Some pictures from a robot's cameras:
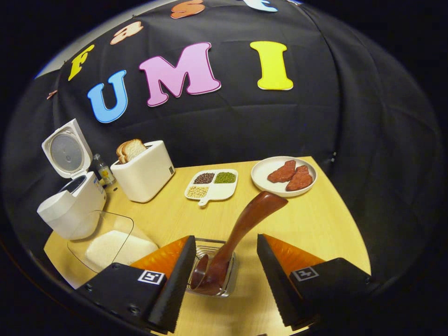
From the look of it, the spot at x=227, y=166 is 561 mm from the camera.
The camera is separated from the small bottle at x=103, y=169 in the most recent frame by 577 mm.
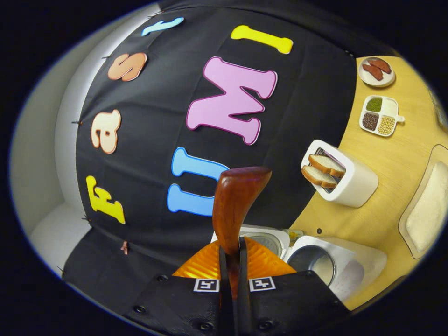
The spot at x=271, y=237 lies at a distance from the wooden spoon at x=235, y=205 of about 336 mm.
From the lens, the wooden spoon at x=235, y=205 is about 87 mm away.
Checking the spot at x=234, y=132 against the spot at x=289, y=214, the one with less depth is the spot at x=234, y=132.
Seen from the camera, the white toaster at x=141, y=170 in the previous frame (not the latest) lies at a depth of 424 mm.
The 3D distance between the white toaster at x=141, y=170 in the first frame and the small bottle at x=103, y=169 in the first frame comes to 387 mm.
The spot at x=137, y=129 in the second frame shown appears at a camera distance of 572 mm.
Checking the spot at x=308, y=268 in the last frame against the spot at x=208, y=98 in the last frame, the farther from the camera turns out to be the spot at x=208, y=98 in the last frame.
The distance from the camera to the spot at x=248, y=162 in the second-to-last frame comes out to 561 mm.
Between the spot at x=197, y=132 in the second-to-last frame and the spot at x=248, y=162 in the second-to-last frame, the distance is 285 mm.
